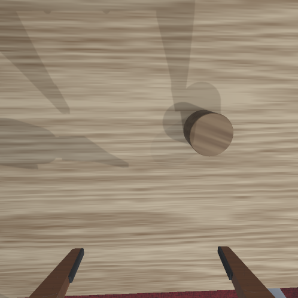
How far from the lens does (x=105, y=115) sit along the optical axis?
0.187 metres

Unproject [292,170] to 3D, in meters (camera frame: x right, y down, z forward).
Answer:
(0.167, 0.025, 0.207)

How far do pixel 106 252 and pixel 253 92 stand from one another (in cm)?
25.4

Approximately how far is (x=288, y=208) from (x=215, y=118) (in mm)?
166

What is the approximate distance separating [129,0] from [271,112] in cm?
17.3

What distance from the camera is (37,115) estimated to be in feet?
0.611

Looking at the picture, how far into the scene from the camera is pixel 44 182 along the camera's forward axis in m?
0.208

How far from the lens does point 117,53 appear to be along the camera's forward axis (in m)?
0.170

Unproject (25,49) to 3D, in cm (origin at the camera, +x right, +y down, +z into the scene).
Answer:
(-11.2, -9.0, 16.9)

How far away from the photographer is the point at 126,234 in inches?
9.09

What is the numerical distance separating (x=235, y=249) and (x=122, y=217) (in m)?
0.155

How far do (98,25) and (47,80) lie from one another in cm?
6.9

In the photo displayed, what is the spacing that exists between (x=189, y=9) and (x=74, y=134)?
0.160 m

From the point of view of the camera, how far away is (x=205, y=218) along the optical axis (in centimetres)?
22.5

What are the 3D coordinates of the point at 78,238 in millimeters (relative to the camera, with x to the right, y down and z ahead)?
(-87, 111, 231)

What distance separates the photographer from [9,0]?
158 millimetres

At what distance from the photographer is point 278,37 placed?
0.548ft

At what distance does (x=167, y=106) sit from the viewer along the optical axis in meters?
0.185
